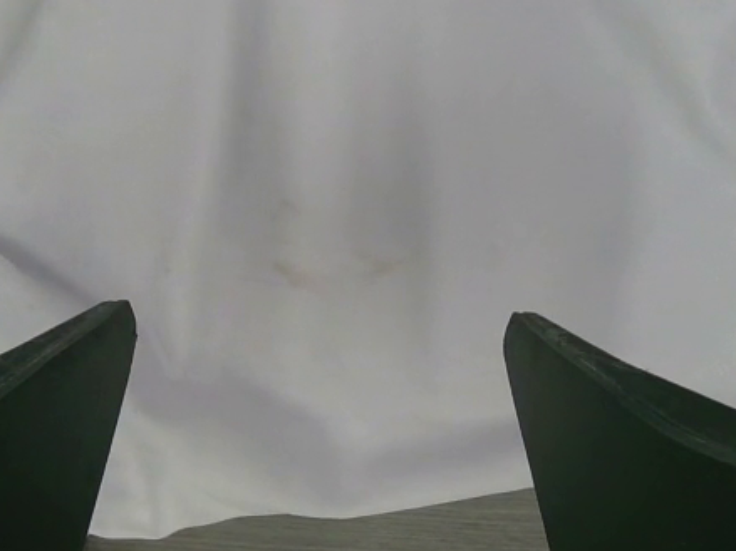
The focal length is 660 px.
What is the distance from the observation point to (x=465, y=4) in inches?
9.49

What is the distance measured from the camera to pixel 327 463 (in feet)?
0.878

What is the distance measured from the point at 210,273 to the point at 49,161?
7.9 cm

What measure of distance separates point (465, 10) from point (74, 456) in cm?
20.2

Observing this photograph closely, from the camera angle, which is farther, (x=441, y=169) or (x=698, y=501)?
(x=441, y=169)

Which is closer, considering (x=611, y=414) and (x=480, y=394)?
(x=611, y=414)

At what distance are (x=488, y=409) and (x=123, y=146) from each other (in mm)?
177

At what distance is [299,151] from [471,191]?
6.8cm

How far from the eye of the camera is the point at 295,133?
25.1 centimetres

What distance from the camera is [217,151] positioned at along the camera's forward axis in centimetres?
25.4

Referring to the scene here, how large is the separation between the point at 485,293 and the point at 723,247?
8.7cm

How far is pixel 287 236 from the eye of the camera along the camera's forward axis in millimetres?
256

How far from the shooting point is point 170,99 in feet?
0.825

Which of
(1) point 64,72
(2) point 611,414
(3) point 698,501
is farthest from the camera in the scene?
(1) point 64,72

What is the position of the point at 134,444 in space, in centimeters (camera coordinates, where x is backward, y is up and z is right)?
(-27.3, -7.1, -9.8)

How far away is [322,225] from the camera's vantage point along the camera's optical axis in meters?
0.255

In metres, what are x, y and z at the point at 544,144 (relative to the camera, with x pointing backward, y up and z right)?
(-0.246, 0.049, 0.065)

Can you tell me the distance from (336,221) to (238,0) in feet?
0.305

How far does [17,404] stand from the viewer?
0.093 metres

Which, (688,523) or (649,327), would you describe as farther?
(649,327)

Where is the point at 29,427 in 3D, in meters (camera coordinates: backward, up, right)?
(-0.097, -0.023, -0.051)

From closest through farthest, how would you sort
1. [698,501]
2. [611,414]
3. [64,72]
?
[698,501] → [611,414] → [64,72]

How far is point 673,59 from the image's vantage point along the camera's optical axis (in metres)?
0.239
